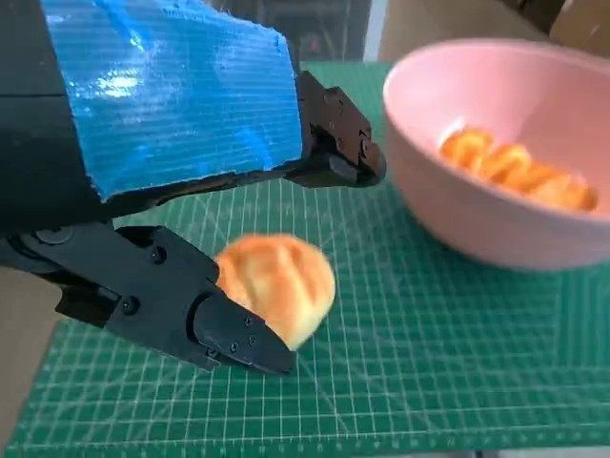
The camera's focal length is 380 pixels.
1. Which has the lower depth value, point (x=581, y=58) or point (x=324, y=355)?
point (x=324, y=355)
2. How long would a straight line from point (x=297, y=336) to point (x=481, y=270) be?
15.1 centimeters
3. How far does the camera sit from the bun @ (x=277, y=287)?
19.5 centimeters
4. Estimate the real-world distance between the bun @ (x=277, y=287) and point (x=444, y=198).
10.2 centimeters
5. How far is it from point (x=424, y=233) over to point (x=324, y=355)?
12.6 centimeters
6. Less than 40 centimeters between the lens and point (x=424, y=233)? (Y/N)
Y
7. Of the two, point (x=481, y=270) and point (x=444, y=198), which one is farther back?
point (x=481, y=270)
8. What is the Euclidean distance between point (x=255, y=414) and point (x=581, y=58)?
33.2 centimeters
